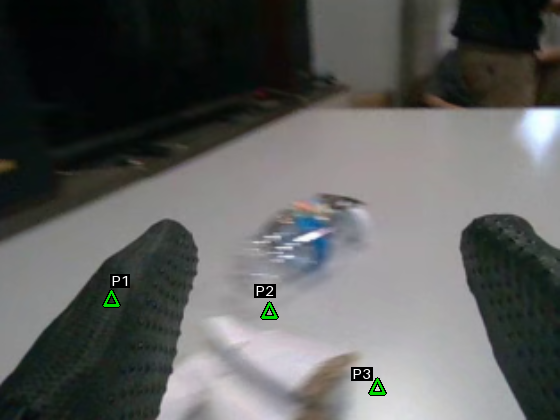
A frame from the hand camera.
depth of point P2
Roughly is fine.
Around 34 cm
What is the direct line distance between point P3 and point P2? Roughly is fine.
Around 11 cm
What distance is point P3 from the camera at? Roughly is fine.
Around 26 cm
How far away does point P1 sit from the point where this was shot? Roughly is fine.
Around 7 cm
